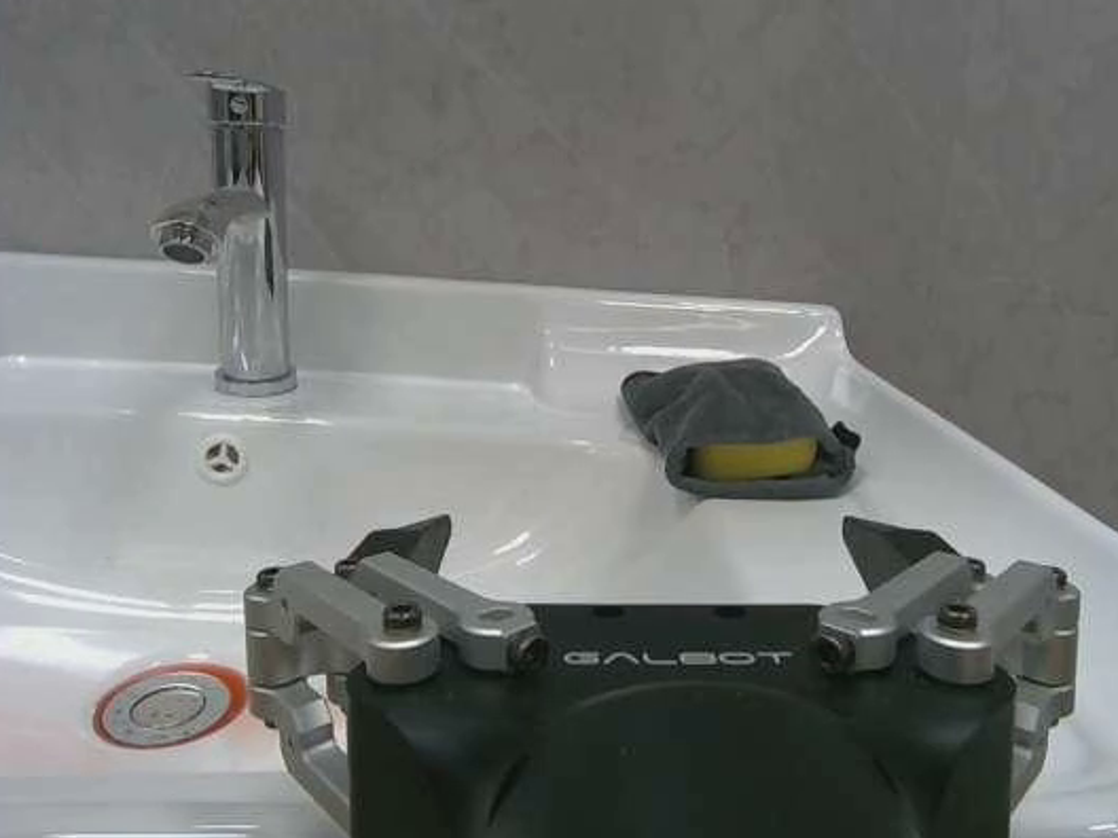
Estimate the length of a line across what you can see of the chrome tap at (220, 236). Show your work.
Real span: about 19.5 cm
Opposite edges: (214, 74), (226, 391)
Span in pixels = sqrt((226 - 214)^2 + (391 - 74)^2) = 317 px
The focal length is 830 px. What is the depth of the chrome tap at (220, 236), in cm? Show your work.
Depth = focal length * real span / span in pixels = 830 * 19.5 / 317 = 51.1 cm
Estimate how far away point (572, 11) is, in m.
0.57
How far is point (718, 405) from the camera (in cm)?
45.0
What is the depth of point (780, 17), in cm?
58.8
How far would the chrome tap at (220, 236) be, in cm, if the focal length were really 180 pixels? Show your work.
Depth = focal length * real span / span in pixels = 180 * 19.5 / 317 = 11.1 cm
